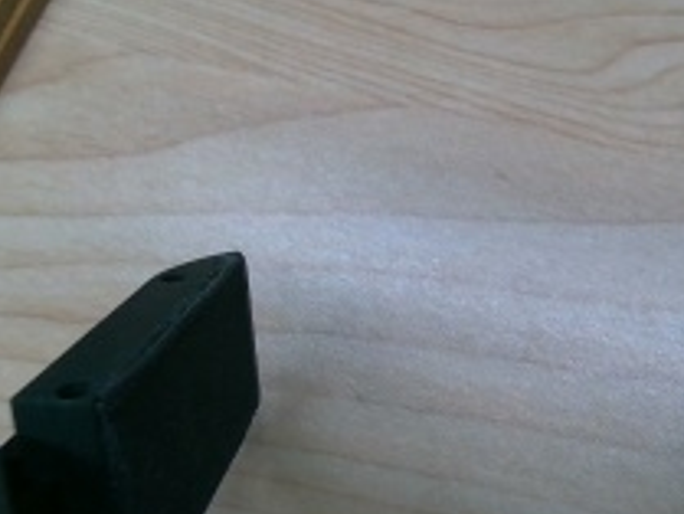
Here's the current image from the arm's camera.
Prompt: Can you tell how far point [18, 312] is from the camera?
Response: ~12.5cm.

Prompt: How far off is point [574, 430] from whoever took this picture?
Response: ~9.9cm.

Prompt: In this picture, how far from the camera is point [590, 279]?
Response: ~10.9cm.

